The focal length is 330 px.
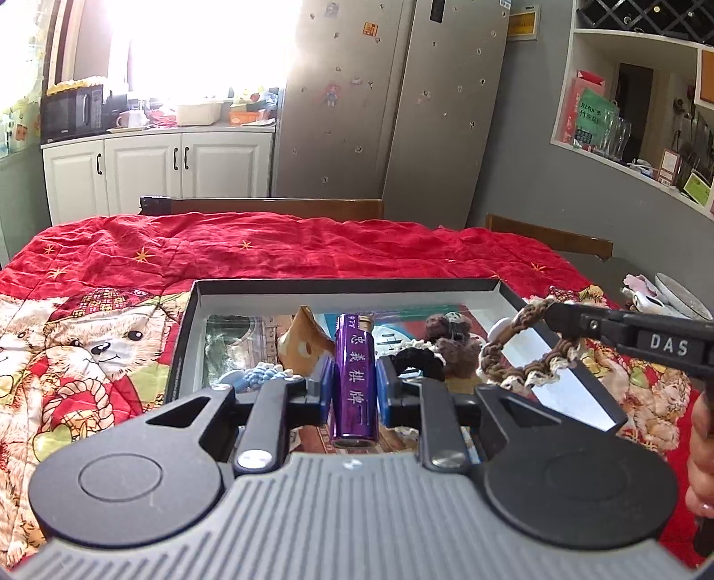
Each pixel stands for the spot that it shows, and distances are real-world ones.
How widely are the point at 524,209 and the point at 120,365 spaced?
1.437 metres

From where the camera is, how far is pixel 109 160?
126.3cm

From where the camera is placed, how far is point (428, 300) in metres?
0.335

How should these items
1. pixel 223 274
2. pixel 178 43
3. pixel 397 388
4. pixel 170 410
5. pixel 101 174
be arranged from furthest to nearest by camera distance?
1. pixel 178 43
2. pixel 101 174
3. pixel 223 274
4. pixel 397 388
5. pixel 170 410

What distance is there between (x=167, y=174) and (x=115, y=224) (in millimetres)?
1260

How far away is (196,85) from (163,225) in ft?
5.662

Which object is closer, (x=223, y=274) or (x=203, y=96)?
(x=223, y=274)

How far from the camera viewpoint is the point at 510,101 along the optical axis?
48.82 inches

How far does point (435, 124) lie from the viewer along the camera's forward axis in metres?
1.256

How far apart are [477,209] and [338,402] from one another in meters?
1.608

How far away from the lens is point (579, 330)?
0.170 meters

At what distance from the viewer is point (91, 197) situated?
51.98 inches

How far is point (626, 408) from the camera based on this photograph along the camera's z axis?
0.785 feet

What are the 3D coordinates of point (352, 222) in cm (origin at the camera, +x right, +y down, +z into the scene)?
(-0.2, -9.6, 51.3)

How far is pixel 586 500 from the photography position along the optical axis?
39 mm

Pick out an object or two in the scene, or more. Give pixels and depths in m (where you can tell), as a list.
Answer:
- purple lighter [354,379]: 0.130 m
- braided cord bracelet [527,352]

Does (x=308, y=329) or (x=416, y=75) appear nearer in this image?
(x=308, y=329)

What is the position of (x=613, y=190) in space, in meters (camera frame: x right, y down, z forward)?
(0.869, -0.312, 0.828)
